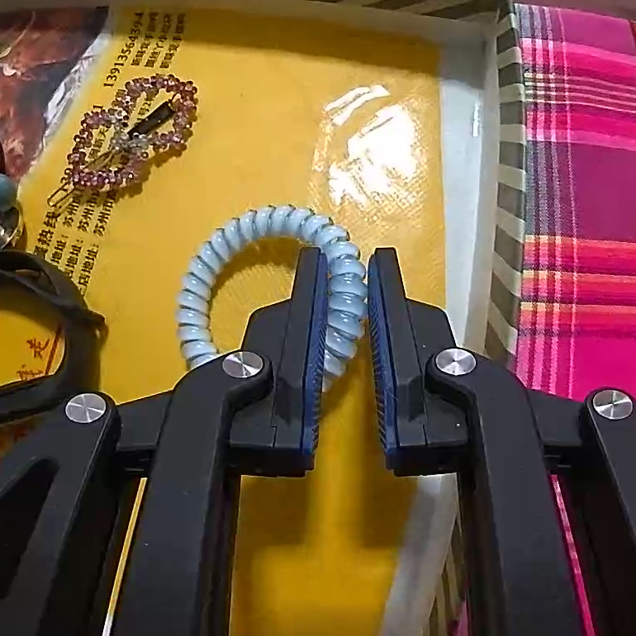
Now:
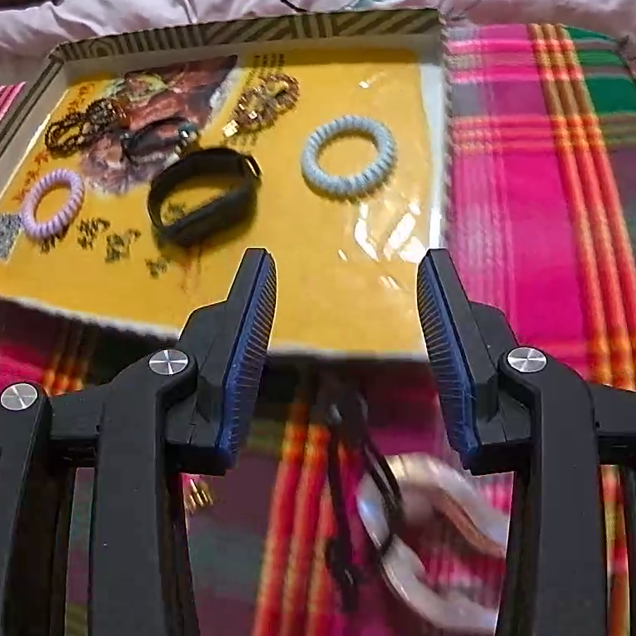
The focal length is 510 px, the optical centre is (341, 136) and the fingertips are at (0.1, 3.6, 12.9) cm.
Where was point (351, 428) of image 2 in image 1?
out of view
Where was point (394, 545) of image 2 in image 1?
out of view
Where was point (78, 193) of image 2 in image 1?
out of view
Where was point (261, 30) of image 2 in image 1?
out of view
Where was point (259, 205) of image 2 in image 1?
[103, 375]
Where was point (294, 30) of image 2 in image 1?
out of view
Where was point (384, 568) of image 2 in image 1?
out of view
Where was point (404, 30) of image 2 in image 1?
[417, 9]
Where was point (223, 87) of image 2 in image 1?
[73, 76]
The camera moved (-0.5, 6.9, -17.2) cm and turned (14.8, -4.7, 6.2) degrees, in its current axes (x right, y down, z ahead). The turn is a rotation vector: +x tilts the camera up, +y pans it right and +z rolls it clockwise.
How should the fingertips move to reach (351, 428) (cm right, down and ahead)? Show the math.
Same point in image 1: out of view, so can't triangulate
Estimated depth: about 18.2 cm
Right of the camera: about 0.4 cm
Down from the camera: about 11.8 cm
Offset = (right, down, depth) - fingertips = (0.4, 11.8, 18.2) - (0.1, 3.6, 12.9) = (0.3, 8.2, 5.3) cm
Is that point where the fingertips would close? no
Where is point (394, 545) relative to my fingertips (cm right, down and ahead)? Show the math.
Same point in image 1: out of view, so can't triangulate
Estimated depth: about 12.3 cm
Right of the camera: about 1.7 cm
Down from the camera: about 13.1 cm
Offset = (right, down, depth) - fingertips = (1.7, 13.1, 12.3) - (0.1, 3.6, 12.9) = (1.6, 9.5, -0.6) cm
Is that point where the fingertips would close? no
